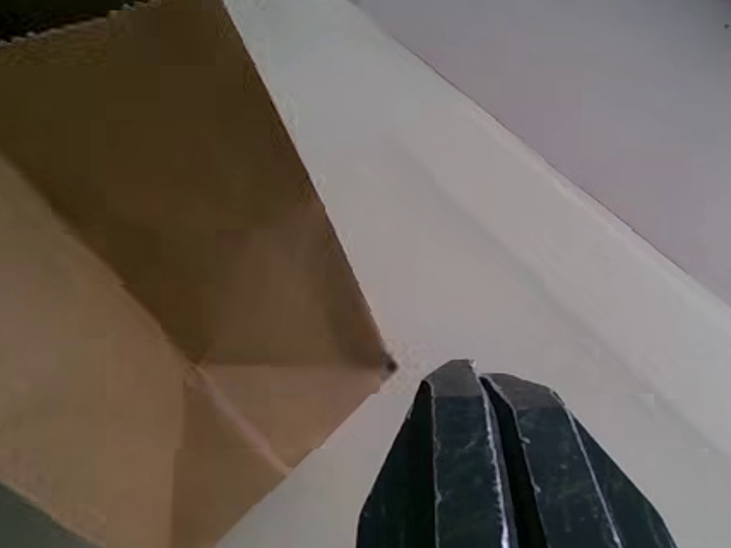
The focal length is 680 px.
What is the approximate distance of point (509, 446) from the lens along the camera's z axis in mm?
72

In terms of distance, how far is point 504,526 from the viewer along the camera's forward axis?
0.060 meters

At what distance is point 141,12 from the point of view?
0.103m

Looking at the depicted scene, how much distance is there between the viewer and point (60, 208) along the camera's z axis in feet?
0.431

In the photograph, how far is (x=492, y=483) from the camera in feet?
0.212

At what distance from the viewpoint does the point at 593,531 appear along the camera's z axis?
0.059 meters

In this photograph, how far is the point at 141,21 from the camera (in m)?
0.105

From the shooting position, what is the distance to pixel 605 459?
0.225ft

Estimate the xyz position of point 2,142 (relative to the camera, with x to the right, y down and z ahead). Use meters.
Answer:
(-0.058, -0.021, 0.114)

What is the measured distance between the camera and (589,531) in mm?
59
